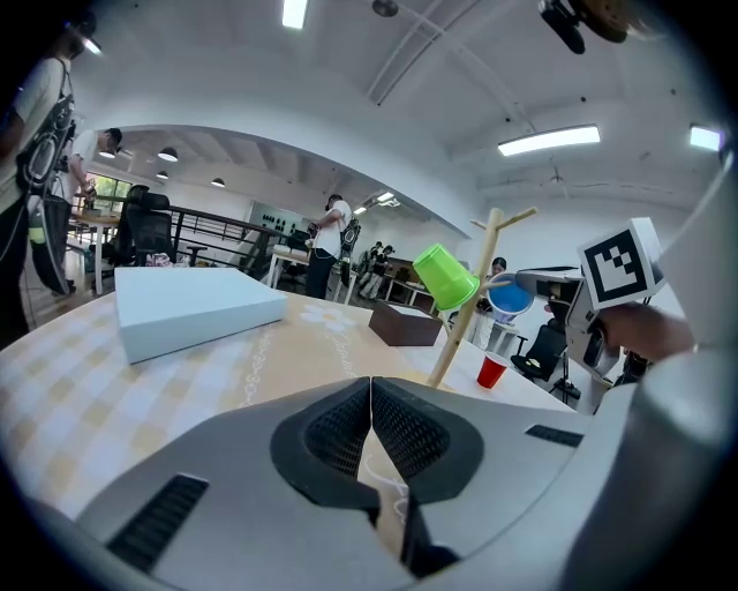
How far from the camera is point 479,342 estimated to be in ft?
6.486

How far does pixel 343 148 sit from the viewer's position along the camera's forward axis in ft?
6.967

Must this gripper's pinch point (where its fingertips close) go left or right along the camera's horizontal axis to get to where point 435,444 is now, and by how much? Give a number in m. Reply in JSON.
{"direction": "right", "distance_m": 0.018}

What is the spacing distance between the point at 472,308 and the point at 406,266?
5.053 meters

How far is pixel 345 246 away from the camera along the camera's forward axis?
1924 mm

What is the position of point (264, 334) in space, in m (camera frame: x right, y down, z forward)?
(-0.216, 0.084, 0.327)

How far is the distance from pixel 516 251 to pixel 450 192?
1686 mm

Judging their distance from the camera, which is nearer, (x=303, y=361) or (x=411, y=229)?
(x=303, y=361)

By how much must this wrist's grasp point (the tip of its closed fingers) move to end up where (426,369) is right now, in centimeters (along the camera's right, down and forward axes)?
(13.3, 13.4, 28.7)

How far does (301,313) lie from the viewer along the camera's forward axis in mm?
496

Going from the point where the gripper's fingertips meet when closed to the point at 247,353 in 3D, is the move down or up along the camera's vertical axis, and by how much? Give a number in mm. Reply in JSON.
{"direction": "down", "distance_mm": 49}

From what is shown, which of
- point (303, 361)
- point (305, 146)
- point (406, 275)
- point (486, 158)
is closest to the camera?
point (303, 361)

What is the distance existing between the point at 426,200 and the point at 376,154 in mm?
1160

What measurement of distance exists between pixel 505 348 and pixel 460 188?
10.333 feet

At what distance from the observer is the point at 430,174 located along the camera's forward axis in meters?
2.704

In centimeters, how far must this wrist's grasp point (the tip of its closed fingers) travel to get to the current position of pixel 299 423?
6.5

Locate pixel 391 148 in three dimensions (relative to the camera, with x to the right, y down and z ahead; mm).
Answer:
(370, -2362, 2341)

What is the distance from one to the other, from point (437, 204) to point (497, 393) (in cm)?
334.1

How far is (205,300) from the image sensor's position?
0.242m

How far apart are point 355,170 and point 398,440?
2.950m

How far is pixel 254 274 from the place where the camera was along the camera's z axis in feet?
7.616

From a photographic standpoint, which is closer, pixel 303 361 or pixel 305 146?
pixel 303 361

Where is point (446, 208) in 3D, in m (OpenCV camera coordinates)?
(1.506, -1.648, 3.009)

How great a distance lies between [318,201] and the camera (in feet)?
14.591

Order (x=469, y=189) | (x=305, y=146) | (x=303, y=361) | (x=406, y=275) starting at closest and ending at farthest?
(x=303, y=361), (x=305, y=146), (x=469, y=189), (x=406, y=275)

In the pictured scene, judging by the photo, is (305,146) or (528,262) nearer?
(305,146)

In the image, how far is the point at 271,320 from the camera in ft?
1.226
